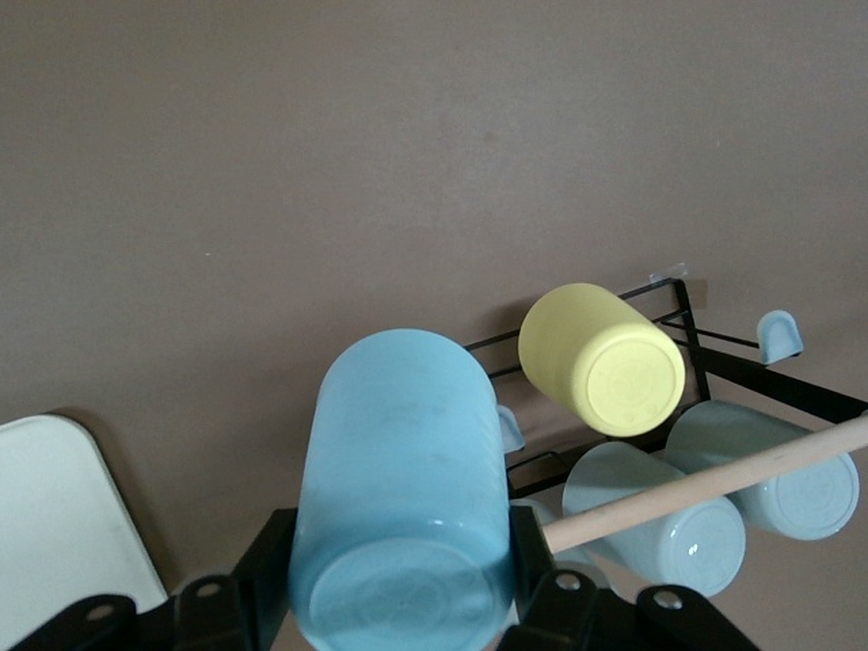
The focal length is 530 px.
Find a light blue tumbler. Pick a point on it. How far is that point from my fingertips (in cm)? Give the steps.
Where the fingertips would meet: pixel (405, 530), depth ≈ 16.4 cm
Light blue tumbler: pixel (399, 566), depth ≈ 12.8 cm
Ahead = object depth − fingertip depth = 12.8 − 16.4 = -3.6 cm
Right of the fingertips ≈ 0.1 cm
Down from the fingertips ≈ -0.5 cm
Straight-line distance = √(ahead² + right² + down²) = √((-3.6)² + 0.1² + (-0.5)²) = 3.6 cm
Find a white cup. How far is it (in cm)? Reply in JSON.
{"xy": [692, 548], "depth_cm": 26.8}
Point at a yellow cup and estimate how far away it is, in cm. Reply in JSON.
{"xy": [592, 353], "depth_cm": 24.8}
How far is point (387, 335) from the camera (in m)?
0.20
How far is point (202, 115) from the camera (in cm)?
36.1
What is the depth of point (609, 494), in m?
0.30
